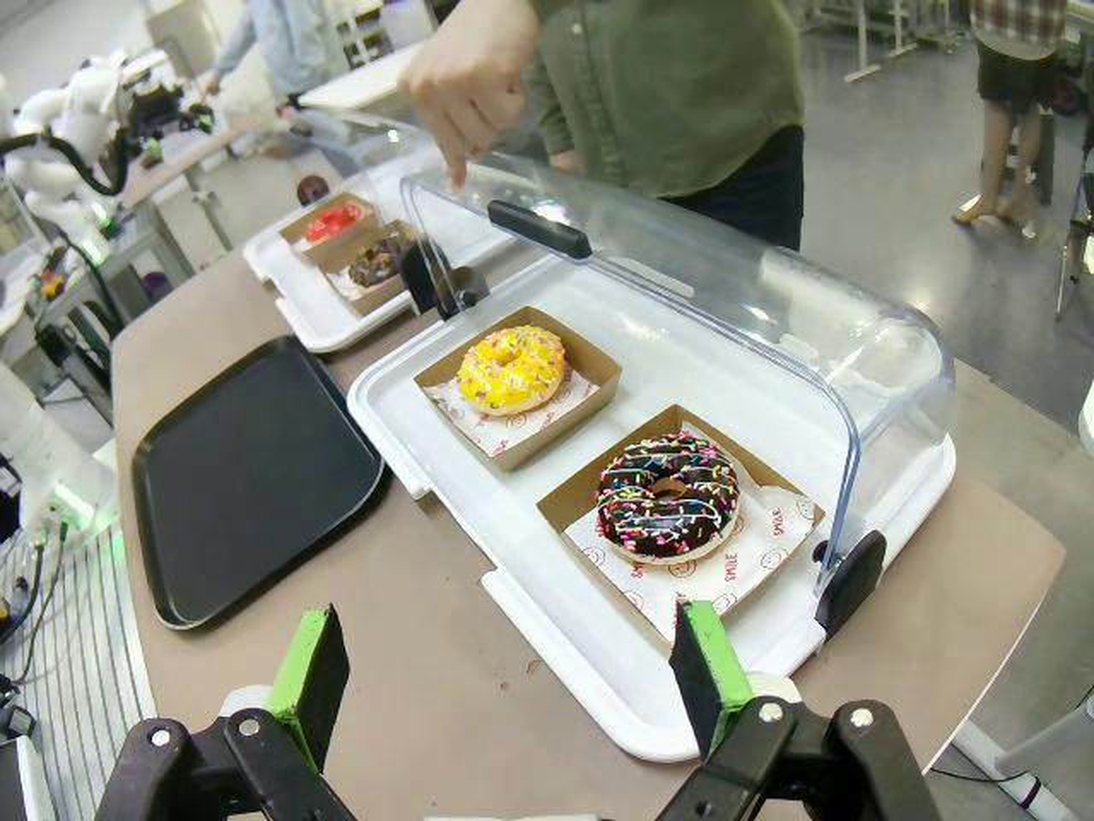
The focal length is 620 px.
To grasp the sprinkled chocolate donut @ (646, 522), the gripper must open about 8.9 centimeters.
The segment joining the yellow donut @ (515, 368) and the sprinkled chocolate donut @ (646, 522) has a length of 18.7 centimeters.
The camera sees the yellow donut @ (515, 368) at a depth of 49.9 centimeters.
